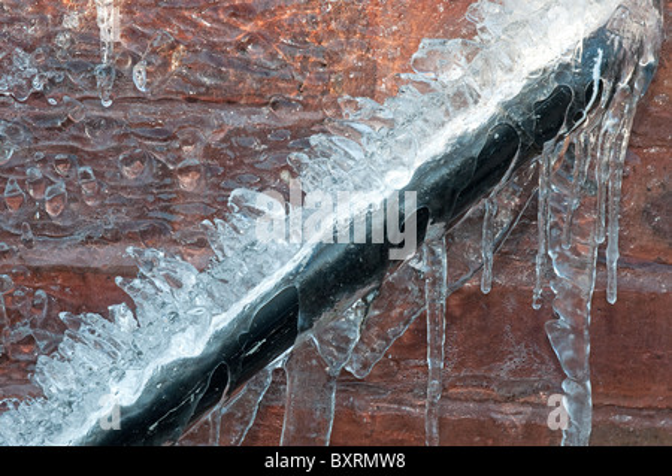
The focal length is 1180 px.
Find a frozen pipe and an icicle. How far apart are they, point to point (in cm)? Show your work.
Frozen pipe: pixel (360, 260), depth ≈ 102.6 cm
Icicle: pixel (617, 187), depth ≈ 119.0 cm
Difference across the image ≈ 27.1 cm
Depth difference = 119.0 - 102.6 = 16.4 cm
Distance = √(difference across the image² + depth difference²) = √(27.1² + 16.4²) = 31.7 cm
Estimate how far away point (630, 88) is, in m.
1.144
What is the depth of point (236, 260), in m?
1.043
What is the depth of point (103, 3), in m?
1.198
